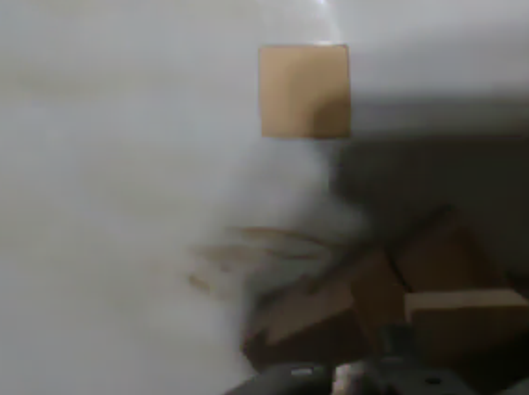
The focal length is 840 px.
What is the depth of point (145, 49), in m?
0.30
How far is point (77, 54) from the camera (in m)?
0.30
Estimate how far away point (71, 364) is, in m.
0.32
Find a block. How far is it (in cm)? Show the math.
Position in the image: (303, 69)
Opposite edges: (304, 47), (304, 138)
Span in pixels = 138 - 47 = 91 px
True span: about 3.0 cm
Depth = focal length * true span / span in pixels = 840 * 3.0 / 91 = 27.7 cm
